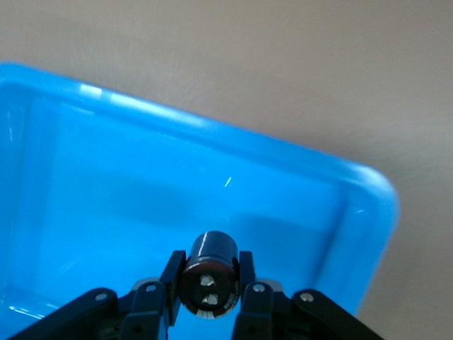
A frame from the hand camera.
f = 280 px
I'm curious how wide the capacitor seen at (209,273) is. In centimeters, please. 2.8
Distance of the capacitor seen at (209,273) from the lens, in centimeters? 13.2
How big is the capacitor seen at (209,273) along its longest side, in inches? 1.9
